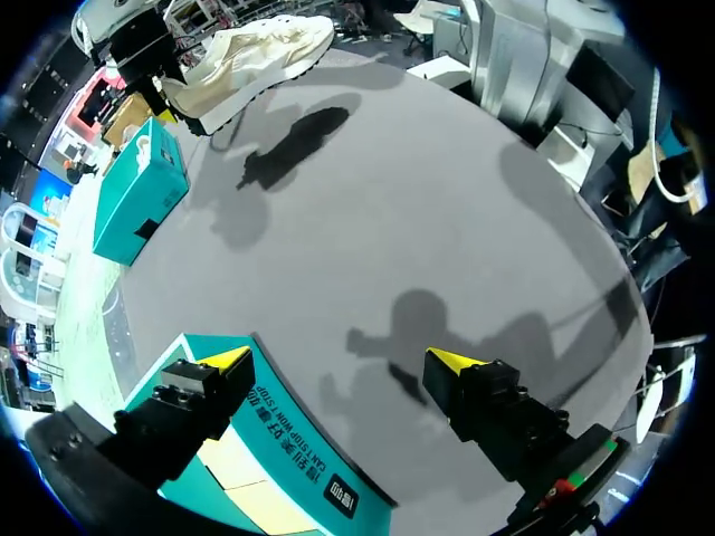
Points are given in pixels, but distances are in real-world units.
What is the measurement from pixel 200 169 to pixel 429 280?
0.571 m

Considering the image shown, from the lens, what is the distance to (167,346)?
36.0cm

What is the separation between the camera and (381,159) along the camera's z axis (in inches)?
14.52

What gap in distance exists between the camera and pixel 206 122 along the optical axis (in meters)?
0.242

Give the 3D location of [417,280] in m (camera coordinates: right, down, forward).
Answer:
(0.091, 0.018, 0.309)

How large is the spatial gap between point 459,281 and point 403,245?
94mm

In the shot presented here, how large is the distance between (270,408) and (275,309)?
0.146m

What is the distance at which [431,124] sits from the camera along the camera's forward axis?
37.1cm

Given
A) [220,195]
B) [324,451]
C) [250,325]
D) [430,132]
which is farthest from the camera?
[220,195]

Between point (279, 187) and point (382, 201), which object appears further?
point (279, 187)

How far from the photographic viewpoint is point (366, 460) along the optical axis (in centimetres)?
25.3

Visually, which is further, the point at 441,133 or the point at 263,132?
the point at 263,132

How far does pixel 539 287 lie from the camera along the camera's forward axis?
268 millimetres

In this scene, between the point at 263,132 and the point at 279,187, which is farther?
the point at 263,132

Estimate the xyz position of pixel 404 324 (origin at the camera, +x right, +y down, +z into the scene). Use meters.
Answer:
(0.072, 0.075, 0.297)

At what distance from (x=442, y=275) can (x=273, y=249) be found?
25.8 centimetres

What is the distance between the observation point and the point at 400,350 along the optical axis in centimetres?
29.0

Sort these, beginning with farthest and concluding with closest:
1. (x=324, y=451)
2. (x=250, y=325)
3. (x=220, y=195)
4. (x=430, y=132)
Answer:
(x=220, y=195), (x=430, y=132), (x=250, y=325), (x=324, y=451)

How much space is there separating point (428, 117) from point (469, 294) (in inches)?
13.37

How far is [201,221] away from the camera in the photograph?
417 mm

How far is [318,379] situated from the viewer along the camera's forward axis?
0.299 meters

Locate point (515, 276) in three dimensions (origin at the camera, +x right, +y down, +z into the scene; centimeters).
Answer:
(23.9, 1.3, 28.0)
